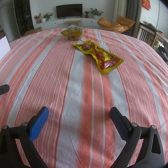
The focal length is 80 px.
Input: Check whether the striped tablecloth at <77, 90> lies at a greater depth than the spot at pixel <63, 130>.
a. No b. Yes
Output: b
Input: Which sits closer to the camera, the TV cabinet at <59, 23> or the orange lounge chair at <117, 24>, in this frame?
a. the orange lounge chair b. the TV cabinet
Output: a
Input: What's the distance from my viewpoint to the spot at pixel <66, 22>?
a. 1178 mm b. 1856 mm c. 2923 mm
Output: b
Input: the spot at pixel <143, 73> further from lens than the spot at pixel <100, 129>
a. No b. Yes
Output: b
